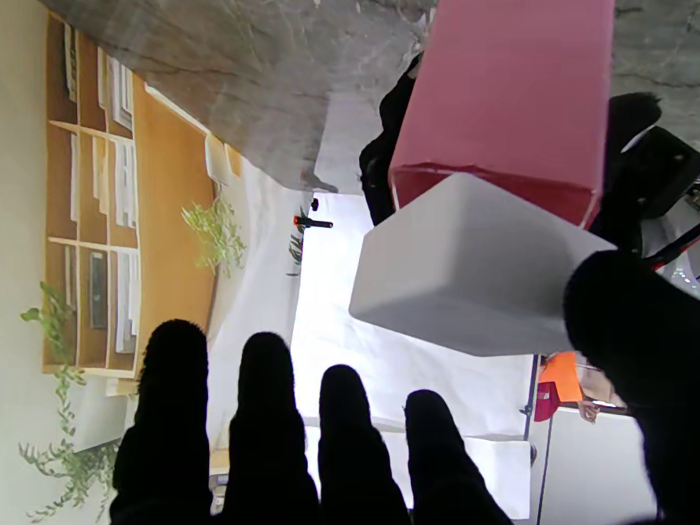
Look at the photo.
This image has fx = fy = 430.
### Give me the depth of point [198, 285]. In cm, please. Number only.
59.2

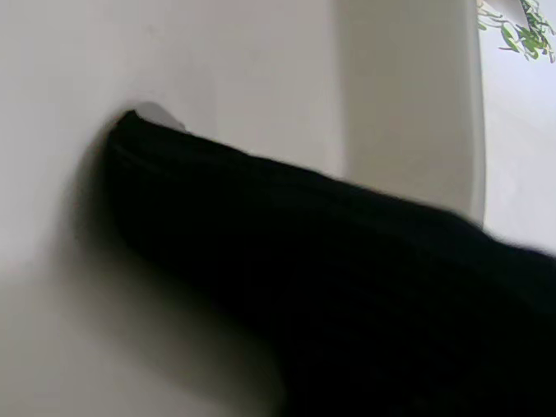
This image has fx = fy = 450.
### Give me the depth of point [497, 212]. In cm, please. Number only.
33.9

